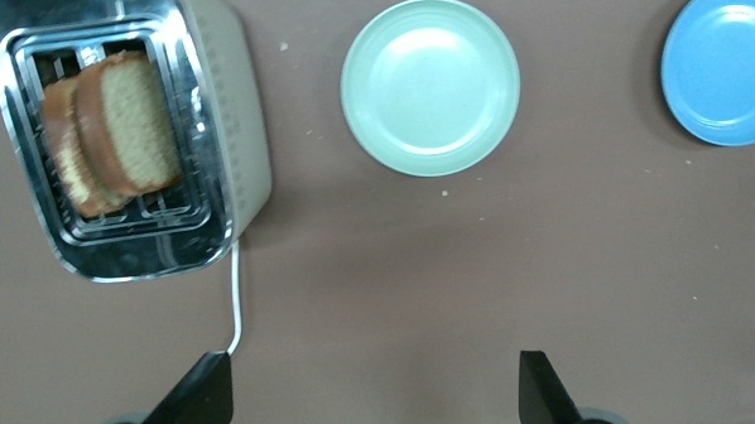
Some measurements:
> Would shoving the toaster leftward bring it closer to the middle of the picture?
no
> Would the NumPy slice img[:, img.shape[1] // 2:] include the toaster?
no
